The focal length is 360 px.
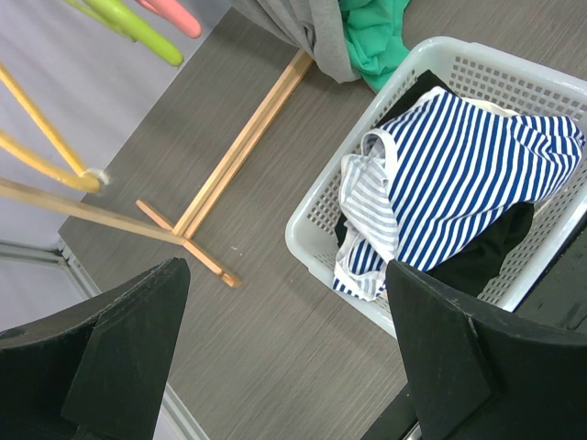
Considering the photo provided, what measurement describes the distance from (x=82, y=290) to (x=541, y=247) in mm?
789

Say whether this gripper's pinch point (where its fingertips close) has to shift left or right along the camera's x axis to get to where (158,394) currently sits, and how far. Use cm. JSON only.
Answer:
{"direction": "left", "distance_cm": 4.1}

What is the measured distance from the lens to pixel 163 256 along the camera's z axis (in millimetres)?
660

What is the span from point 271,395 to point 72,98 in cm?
61.0

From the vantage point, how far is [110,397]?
85 mm

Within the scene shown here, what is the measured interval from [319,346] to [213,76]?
550mm

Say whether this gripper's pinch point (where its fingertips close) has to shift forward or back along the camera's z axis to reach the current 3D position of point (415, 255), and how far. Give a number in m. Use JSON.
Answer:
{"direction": "forward", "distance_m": 0.235}

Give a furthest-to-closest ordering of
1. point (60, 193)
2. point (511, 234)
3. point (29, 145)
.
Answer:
point (60, 193) > point (29, 145) > point (511, 234)

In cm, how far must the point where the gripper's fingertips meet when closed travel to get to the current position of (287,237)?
31.9

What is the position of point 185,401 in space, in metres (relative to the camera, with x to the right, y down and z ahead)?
(-0.176, 0.291, 0.580)

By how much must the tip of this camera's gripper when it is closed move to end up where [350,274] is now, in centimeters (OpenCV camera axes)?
(6.8, 4.2, 26.4)

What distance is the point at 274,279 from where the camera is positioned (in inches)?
22.68

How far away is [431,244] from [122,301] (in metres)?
0.337

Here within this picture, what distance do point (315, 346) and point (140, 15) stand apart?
0.640m

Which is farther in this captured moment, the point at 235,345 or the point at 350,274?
the point at 235,345

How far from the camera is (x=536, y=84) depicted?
1.359 feet

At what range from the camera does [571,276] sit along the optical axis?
1.450 ft

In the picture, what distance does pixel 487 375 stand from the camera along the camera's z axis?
0.242 ft

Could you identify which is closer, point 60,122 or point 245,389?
point 245,389

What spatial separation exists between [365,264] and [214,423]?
1.214ft

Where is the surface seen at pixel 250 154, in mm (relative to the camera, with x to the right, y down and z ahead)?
(-78, -121, 644)

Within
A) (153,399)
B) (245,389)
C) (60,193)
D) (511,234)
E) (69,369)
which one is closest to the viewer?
(69,369)

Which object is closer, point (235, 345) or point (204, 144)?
point (235, 345)

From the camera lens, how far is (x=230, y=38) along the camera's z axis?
72.6 centimetres

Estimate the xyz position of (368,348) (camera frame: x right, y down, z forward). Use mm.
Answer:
(104, 179, 506)

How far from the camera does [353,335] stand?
517mm

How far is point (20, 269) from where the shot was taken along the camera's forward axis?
27.31 inches
